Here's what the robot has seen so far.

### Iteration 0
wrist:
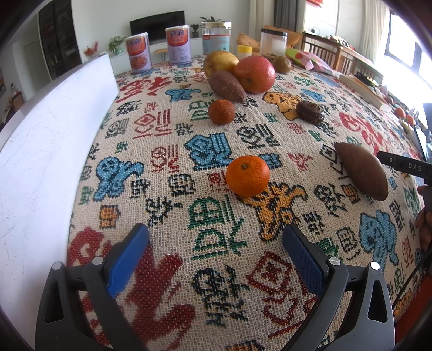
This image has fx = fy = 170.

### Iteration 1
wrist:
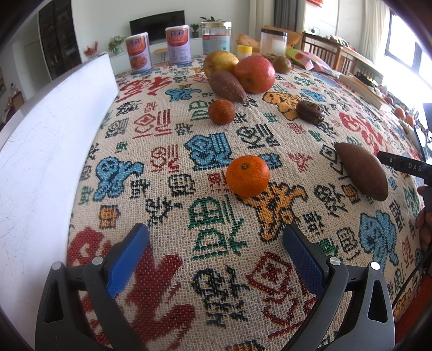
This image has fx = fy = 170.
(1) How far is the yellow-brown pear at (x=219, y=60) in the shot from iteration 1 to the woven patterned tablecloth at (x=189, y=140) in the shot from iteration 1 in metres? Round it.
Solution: 0.17 meters
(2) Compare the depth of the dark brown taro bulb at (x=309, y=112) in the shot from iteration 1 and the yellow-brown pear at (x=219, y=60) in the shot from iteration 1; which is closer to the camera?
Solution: the dark brown taro bulb
